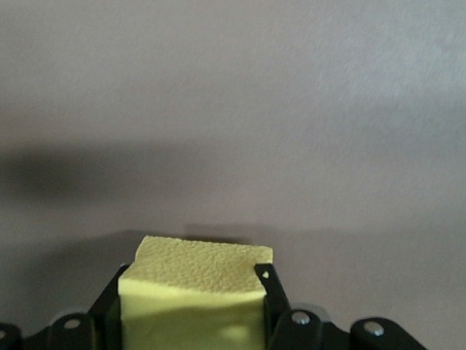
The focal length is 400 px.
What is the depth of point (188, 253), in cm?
16.2
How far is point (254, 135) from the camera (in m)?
0.211
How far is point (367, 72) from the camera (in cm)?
20.6
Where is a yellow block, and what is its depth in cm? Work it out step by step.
Position in the image: (192, 295)
Opposite edges: (121, 307), (262, 315)
Apparent span = √((262 - 121)² + (315 - 307)²) = 141 px
Physical span ≈ 4.6 cm
Depth = focal length · physical span / apparent span = 400 · 4.6 / 141 = 13.0 cm
